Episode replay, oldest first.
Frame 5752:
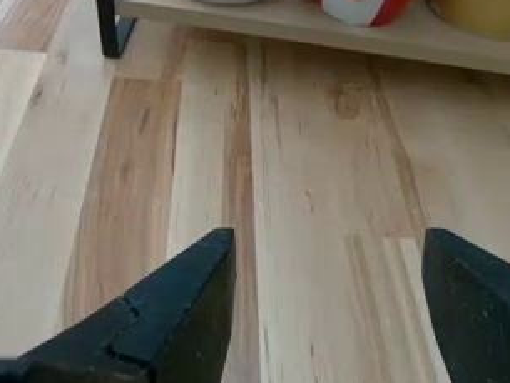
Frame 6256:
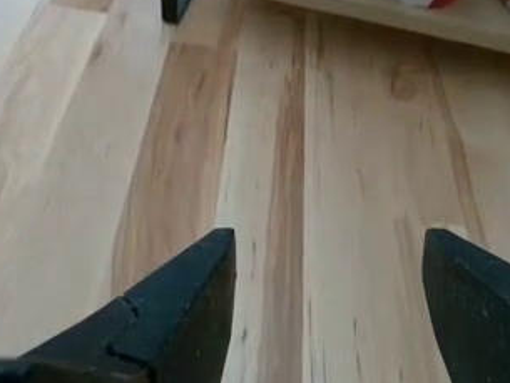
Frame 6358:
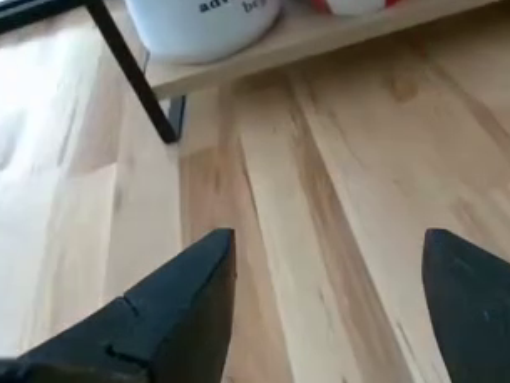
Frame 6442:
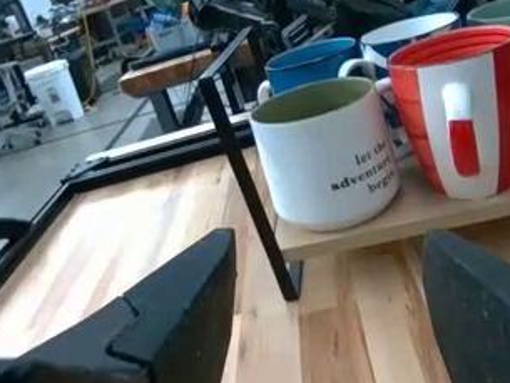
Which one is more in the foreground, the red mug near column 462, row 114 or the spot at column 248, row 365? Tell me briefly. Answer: The red mug near column 462, row 114, I think.
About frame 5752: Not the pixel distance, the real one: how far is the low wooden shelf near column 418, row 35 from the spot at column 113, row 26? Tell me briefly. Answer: I get 19.9 cm.
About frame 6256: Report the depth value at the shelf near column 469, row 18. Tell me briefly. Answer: Approximately 33.4 cm.
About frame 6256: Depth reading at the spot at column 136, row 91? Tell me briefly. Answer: I'd say 31.6 cm.
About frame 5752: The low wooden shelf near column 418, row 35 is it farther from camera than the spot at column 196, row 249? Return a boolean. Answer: true
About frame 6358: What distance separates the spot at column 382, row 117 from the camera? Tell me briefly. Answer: Looks like 32.6 cm.
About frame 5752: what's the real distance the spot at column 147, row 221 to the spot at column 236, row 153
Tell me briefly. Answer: 6.9 cm
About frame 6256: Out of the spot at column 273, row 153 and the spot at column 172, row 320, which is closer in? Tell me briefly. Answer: The spot at column 172, row 320 sits closer.
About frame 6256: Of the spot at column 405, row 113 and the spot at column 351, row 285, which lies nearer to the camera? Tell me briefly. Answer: That would be the spot at column 351, row 285.
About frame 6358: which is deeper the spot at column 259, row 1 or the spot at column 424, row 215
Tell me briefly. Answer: I'd go with the spot at column 259, row 1.
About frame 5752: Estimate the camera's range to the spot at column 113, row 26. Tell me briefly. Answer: Roughly 34.5 cm.
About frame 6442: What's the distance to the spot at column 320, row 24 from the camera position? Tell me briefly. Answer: It's roughly 59.0 cm from the lens.
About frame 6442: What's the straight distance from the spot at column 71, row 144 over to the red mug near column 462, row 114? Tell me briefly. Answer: 492.8 cm
